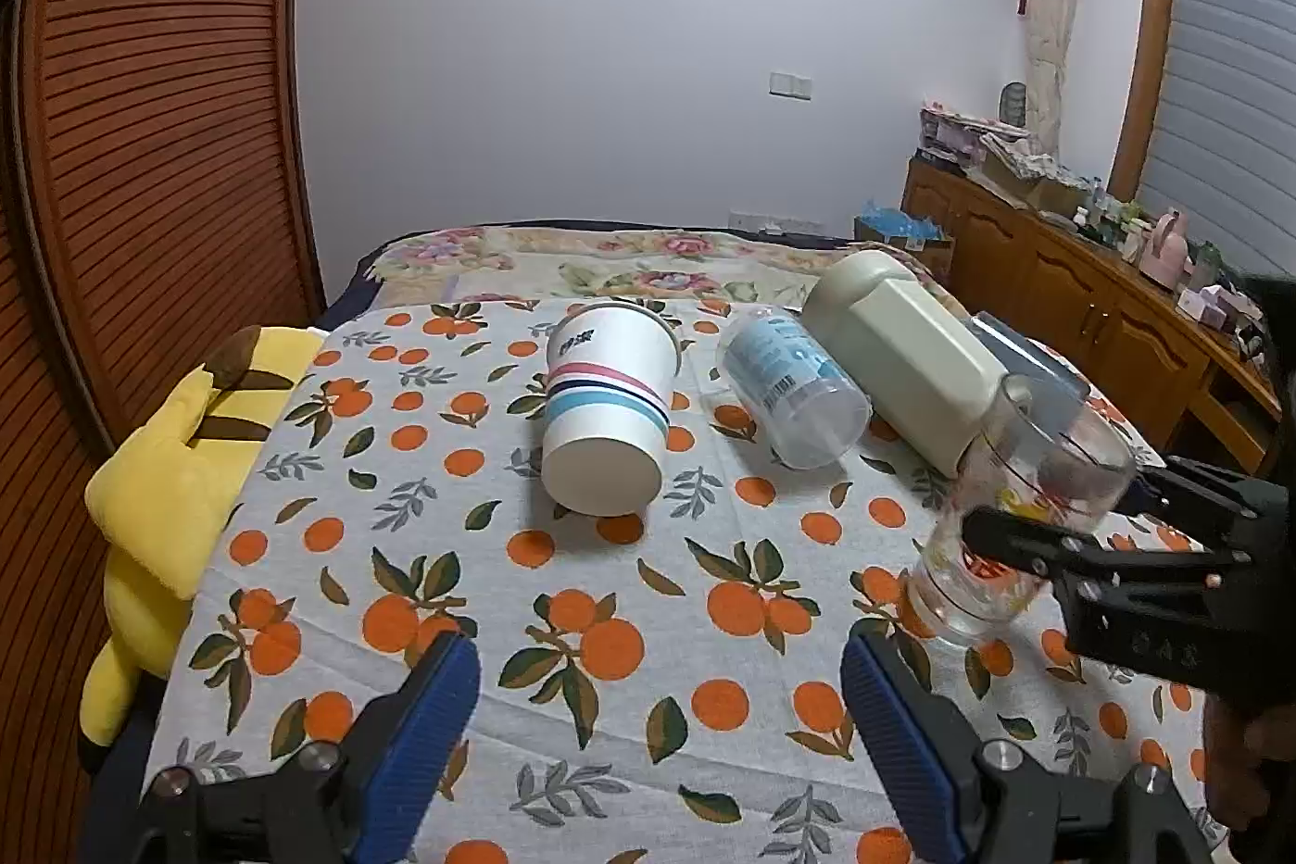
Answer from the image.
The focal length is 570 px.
(1) A tight bounding box around the striped paper cup must grow to also include the yellow plush toy. Which side edge has to be pushed outward, the right or left one?
Solution: left
(2) Which way, rightward or leftward in the camera's view, must the striped paper cup be slid to knock into the yellow plush toy?
Solution: leftward
